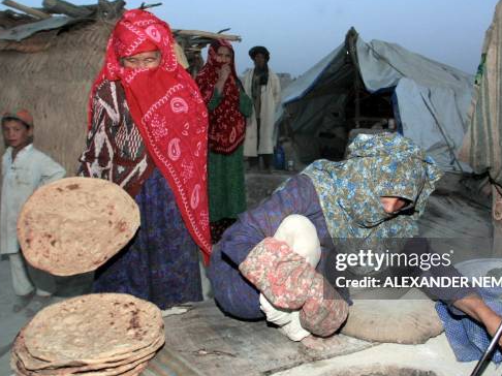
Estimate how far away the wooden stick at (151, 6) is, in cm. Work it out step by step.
Edge pixels: (139, 6), (160, 6)
Physical span ≈ 15.9 cm
Span in pixels = 160 - 139 = 21 px
Focal length ≈ 500 px
Depth = focal length · physical span / span in pixels = 500 · 15.9 / 21 = 378.6 cm
